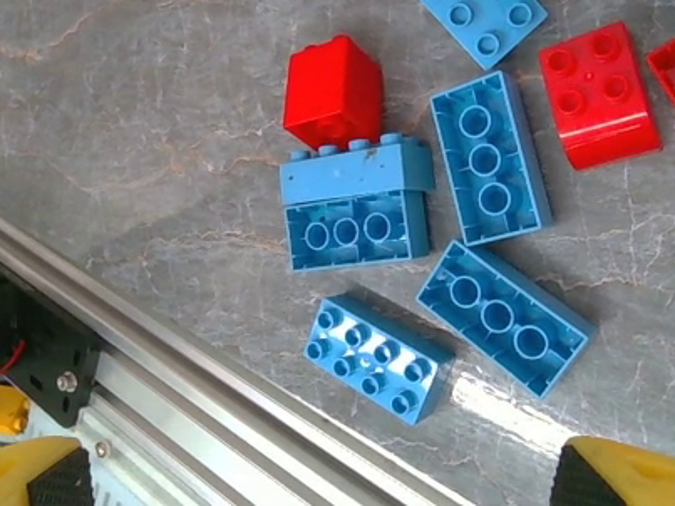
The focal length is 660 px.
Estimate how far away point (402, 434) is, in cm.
30.6
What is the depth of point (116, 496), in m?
0.42
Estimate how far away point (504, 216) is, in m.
0.26
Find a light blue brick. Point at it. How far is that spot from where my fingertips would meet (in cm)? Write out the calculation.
Where the fingertips would meet: pixel (320, 465), depth ~ 9.3 cm
Light blue brick: pixel (391, 366), depth ~ 28.9 cm
Ahead = object depth - fingertip depth = 28.9 - 9.3 = 19.6 cm
Right of the fingertips ~ 3.2 cm
Down from the fingertips ~ 3.0 cm
Straight-line distance = sqrt(ahead**2 + right**2 + down**2) = sqrt(19.6**2 + 3.2**2 + 3.0**2) = 20.1 cm
